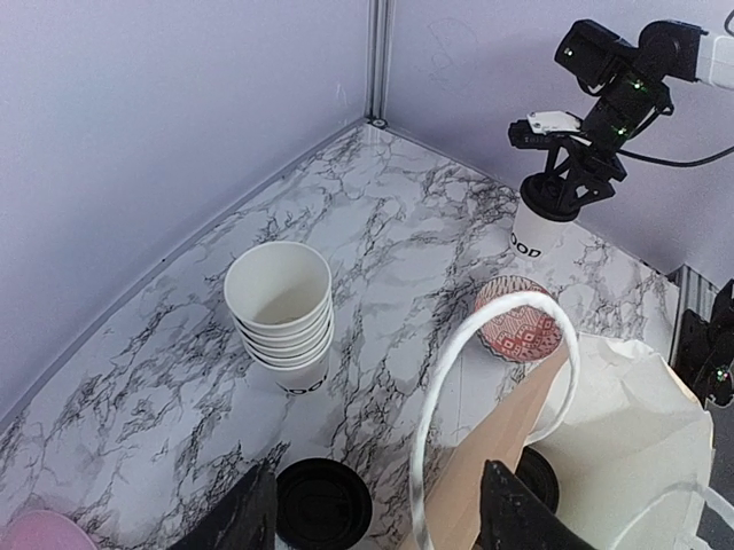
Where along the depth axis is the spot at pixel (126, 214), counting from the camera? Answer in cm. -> The distance between the lens and the spot at pixel (126, 214) is 45.1 cm.
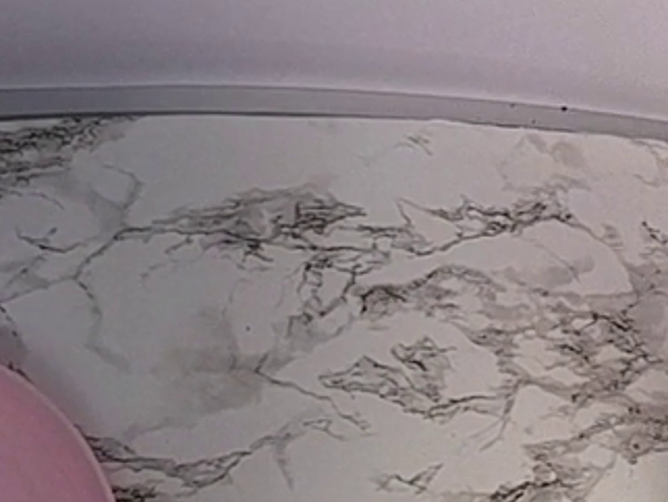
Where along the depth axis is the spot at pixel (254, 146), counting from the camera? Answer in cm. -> The distance between the lens and the spot at pixel (254, 146) is 38.9 cm.
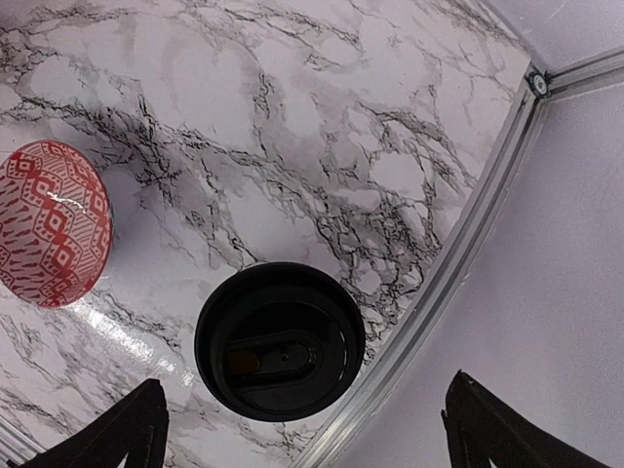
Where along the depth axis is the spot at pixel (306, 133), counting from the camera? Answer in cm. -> The distance between the lens and the spot at pixel (306, 133) is 27.0 cm.
